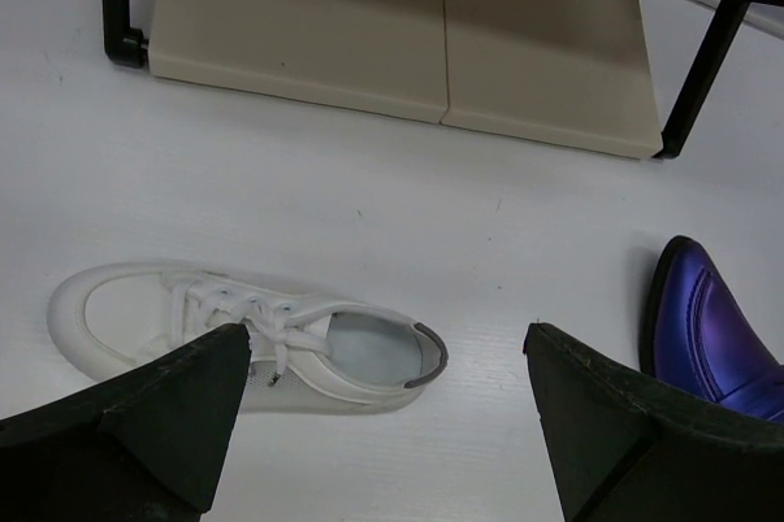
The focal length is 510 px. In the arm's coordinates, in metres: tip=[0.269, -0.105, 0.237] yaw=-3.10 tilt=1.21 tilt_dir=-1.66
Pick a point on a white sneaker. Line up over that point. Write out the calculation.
White sneaker: pixel (329, 353)
Going straight down, the gripper lands at: (305, 383)
Offset right in the picture ≈ 0.013 m
Offset up in the picture ≈ 0.016 m
Picture right, in the arm's axes = (cos(yaw), sin(yaw)) = (cos(-3.10), sin(-3.10)) = (-0.999, -0.042)
Picture up, in the arm's axes = (-sin(yaw), cos(yaw)) = (0.042, -0.999)
Move = offset right × picture right + offset up × picture up = 0.013 × (-0.999, -0.042) + 0.016 × (0.042, -0.999) = (-0.012, -0.017) m
New position = tip + move = (0.269, -0.105) + (-0.012, -0.017) = (0.257, -0.122) m
Distance to move = √((-0.012)² + (-0.017)²) = 0.021 m
Lined up to begin with (within 0.02 m)? 0.021 ≥ 0.02, so no
